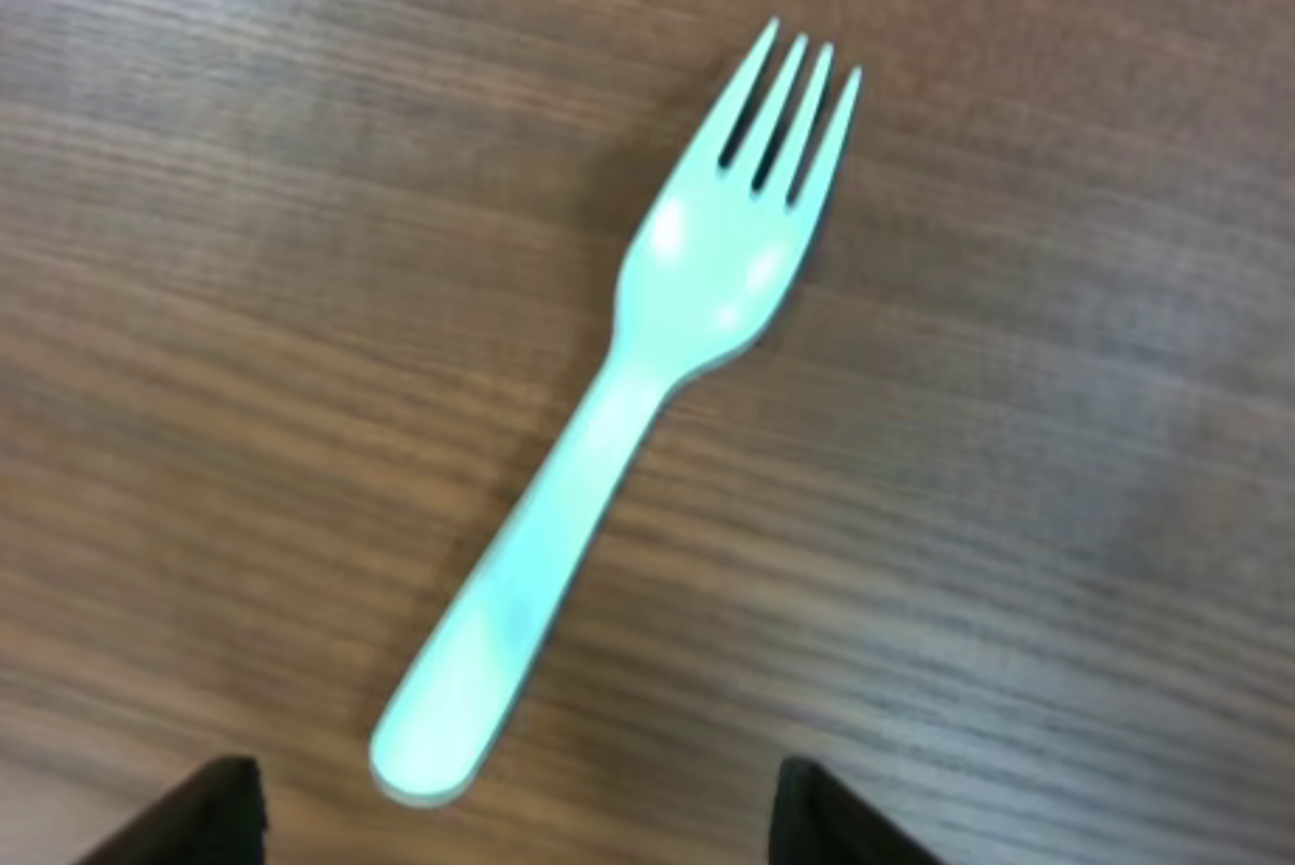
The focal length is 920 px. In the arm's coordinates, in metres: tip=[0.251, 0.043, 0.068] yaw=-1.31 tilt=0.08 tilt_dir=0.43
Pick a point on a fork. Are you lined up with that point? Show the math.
Fork: at (724, 235)
Going straight down, the gripper lands at: (524, 502)
Gap right in the image ≈ 0.031 m
Gap up in the image ≈ 0.050 m
Image right, in the arm's axes = (cos(yaw), sin(yaw)) = (cos(-1.31), sin(-1.31)) = (0.258, -0.966)
Image up, in the arm's axes = (-sin(yaw), cos(yaw)) = (0.966, 0.258)
Move = gap right * image right + gap up * image up = 0.031 * (0.258, -0.966) + 0.050 * (0.966, 0.258) = (0.056, -0.017) m
Target = tip + move = (0.251, 0.043) + (0.056, -0.017) = (0.307, 0.026) m
Distance to move = sqrt(0.056^2 + (-0.017)^2) = 0.059 m
Lined up (within 0.02 m)? 0.059 >= 0.02, so no
